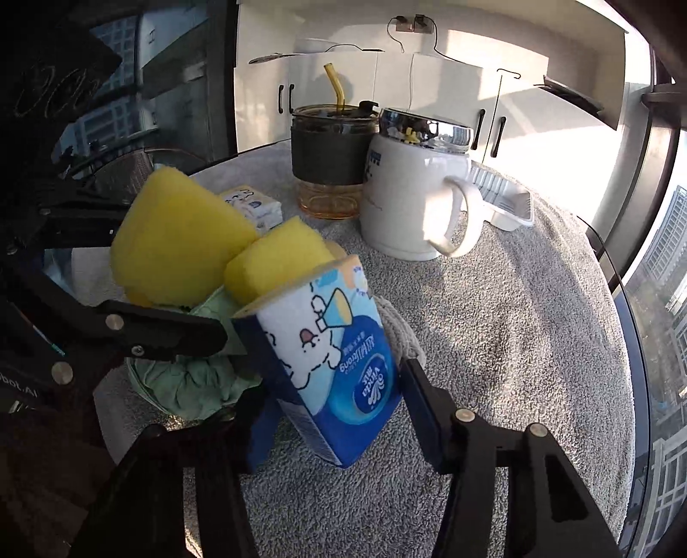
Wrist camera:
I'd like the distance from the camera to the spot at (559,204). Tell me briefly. Depth: 0.442 m.
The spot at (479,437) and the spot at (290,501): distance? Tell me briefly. I'd say 0.088 m.
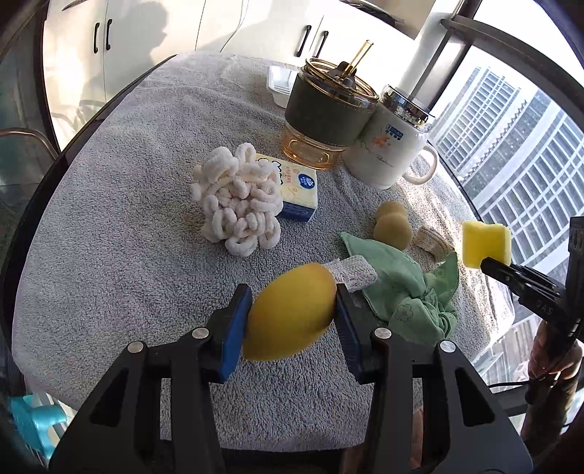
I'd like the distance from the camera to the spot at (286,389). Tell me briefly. Depth: 0.120 m.
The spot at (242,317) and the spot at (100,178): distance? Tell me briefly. I'd say 0.200 m.
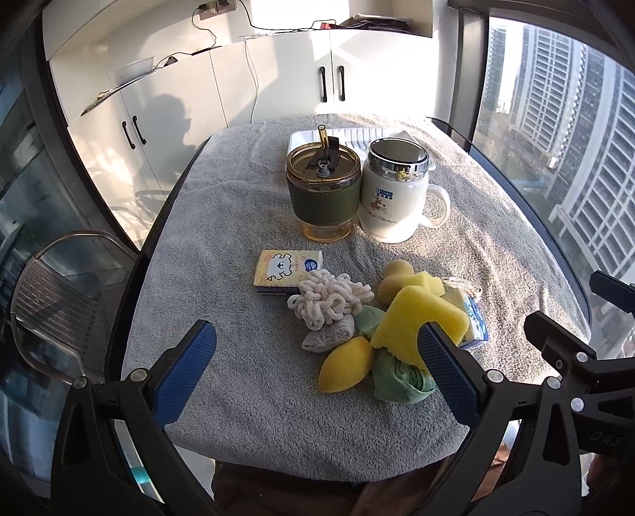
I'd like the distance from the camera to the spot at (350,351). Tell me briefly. Depth: 0.203 m.
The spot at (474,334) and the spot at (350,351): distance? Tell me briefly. I'd say 0.112 m.
